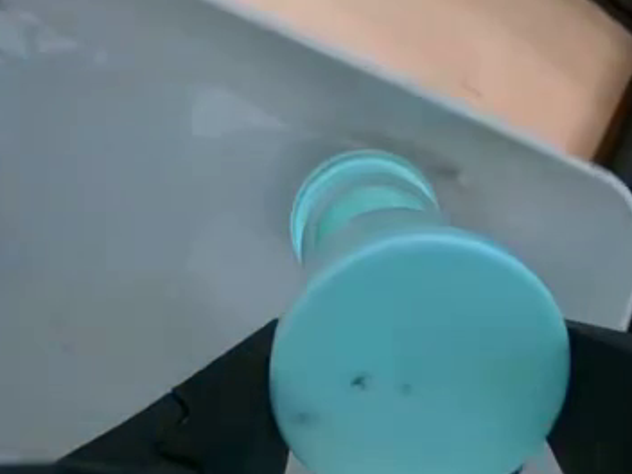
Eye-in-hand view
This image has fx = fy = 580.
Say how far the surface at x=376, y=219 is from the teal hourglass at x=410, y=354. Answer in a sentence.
It comes to 2.5 centimeters.

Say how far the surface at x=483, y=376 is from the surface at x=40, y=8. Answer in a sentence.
It comes to 15.3 centimeters.

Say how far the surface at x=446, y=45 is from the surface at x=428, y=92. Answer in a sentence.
It comes to 4.3 centimeters.

